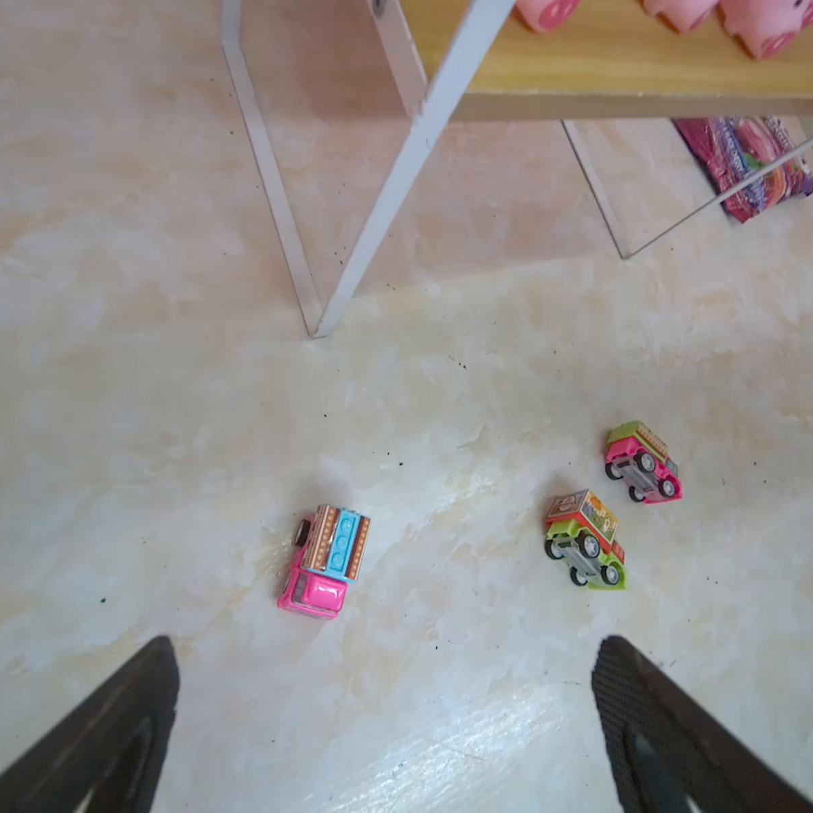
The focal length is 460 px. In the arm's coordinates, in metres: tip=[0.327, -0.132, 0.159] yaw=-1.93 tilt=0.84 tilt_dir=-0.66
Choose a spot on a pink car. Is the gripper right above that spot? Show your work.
Pink car: pixel (315, 594)
Going straight down, the gripper lands at: (297, 607)
Gap right in the picture ≈ 0.007 m
Gap up in the picture ≈ 0.005 m
Picture right, in the arm's axes = (cos(yaw), sin(yaw)) = (cos(-1.93), sin(-1.93)) = (-0.352, -0.936)
Picture up, in the arm's axes = (-sin(yaw), cos(yaw)) = (0.936, -0.352)
Move = gap right * picture right + gap up * picture up = 0.007 * (-0.352, -0.936) + 0.005 * (0.936, -0.352) = (0.002, -0.008) m
Target = tip + move = (0.327, -0.132) + (0.002, -0.008) = (0.329, -0.140) m
Length of the move = sqrt(0.002^2 + (-0.008)^2) = 0.008 m
Lined up (within 0.02 m)? 0.008 < 0.02, so yes
